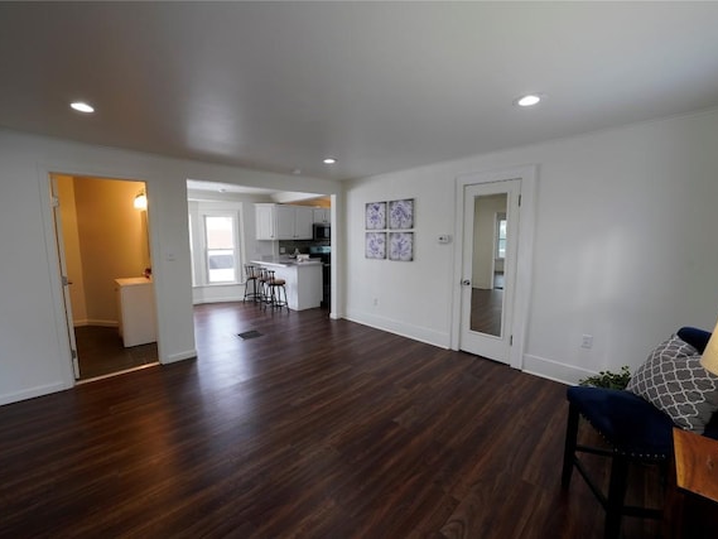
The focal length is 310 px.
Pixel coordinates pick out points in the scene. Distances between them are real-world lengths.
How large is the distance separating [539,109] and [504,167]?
1196mm

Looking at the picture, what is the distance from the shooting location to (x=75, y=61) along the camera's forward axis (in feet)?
5.15

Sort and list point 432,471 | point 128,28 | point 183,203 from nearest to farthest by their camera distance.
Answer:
point 128,28, point 432,471, point 183,203

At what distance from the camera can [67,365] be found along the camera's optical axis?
3.01 meters

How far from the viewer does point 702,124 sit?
2.45 metres

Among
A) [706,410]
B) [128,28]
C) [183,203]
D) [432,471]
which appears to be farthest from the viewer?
[183,203]

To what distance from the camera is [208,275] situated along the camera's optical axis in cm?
702

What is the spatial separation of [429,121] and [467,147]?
0.96 meters

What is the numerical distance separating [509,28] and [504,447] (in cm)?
255

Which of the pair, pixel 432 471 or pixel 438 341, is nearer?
pixel 432 471

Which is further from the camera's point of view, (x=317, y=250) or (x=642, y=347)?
(x=317, y=250)

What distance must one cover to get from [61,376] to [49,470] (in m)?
1.38

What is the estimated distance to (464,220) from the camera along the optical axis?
389 cm

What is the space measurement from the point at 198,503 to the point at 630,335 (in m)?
3.63

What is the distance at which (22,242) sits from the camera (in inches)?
108

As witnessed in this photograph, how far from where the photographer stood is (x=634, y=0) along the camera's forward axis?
1.25 meters

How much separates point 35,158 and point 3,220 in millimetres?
618

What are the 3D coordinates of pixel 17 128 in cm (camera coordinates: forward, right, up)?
(256, -292, 120)

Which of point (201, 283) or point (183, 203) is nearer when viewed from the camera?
point (183, 203)

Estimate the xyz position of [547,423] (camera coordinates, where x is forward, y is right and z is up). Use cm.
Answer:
(256, 152, -125)

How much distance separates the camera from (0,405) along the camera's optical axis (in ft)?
8.89

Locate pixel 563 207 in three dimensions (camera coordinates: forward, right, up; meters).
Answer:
(3.15, 2.03, 0.62)

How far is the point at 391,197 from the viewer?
4.70 m
